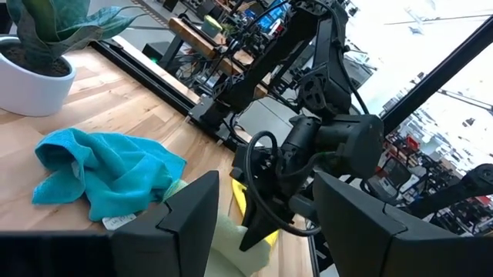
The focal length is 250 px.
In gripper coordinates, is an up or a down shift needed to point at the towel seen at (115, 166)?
It's down.
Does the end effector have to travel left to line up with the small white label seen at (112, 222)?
Yes
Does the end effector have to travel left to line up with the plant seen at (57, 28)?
Yes
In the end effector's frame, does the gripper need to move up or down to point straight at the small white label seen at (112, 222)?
Go down.
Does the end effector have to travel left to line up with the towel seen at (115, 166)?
Yes
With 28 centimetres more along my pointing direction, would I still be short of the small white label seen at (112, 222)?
No
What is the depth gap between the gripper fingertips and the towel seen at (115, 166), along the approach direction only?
Roughly 228 millimetres ahead of the tips.
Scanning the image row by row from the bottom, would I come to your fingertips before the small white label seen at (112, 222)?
No.
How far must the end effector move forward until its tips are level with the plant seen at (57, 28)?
I'd say 267 millimetres.
